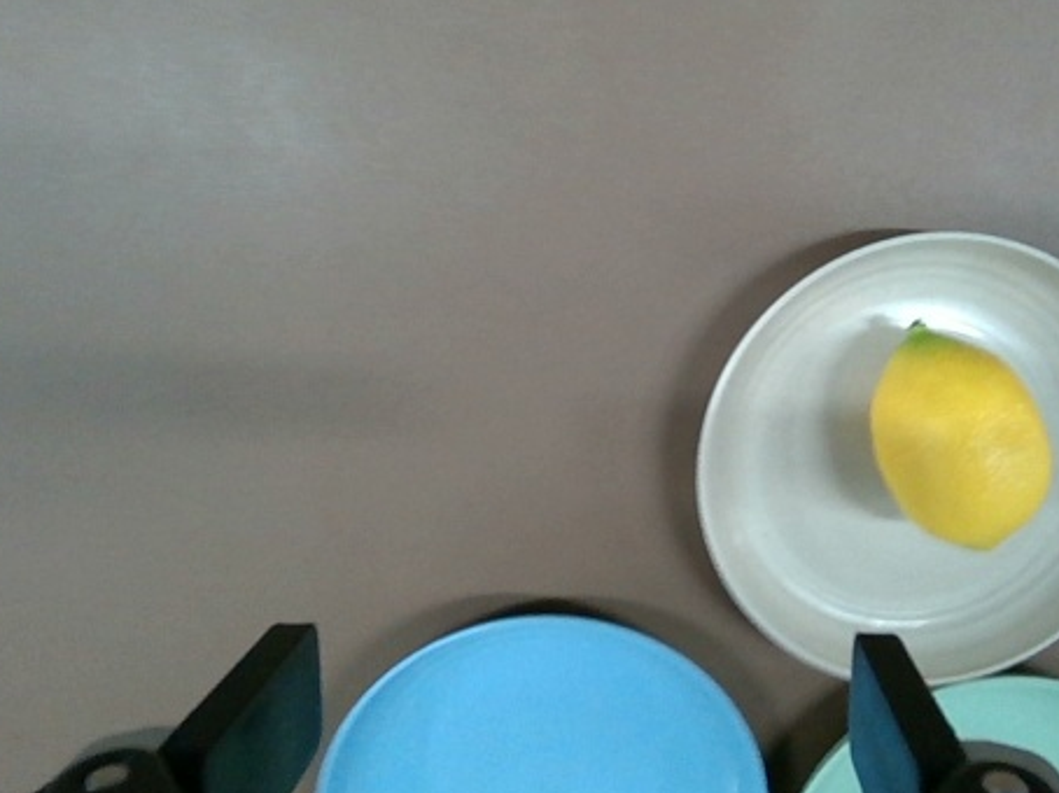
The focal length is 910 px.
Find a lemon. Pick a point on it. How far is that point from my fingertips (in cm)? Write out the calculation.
Where the fingertips would meet: pixel (587, 676), depth ≈ 16.4 cm
Lemon: pixel (959, 439), depth ≈ 33.5 cm
Forward = object depth - fingertip depth = 33.5 - 16.4 = 17.1 cm
Right of the fingertips ≈ 12.7 cm
Down from the fingertips ≈ -2.3 cm
Distance = sqrt(forward^2 + right^2 + down^2) = sqrt(17.1^2 + 12.7^2 + (-2.3)^2) = 21.4 cm
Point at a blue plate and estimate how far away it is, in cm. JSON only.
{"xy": [546, 768], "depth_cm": 40.8}
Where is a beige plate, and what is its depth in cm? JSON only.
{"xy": [777, 514], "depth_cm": 39.4}
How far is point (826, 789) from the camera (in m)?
0.402
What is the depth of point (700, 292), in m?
0.384
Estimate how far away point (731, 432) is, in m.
0.380
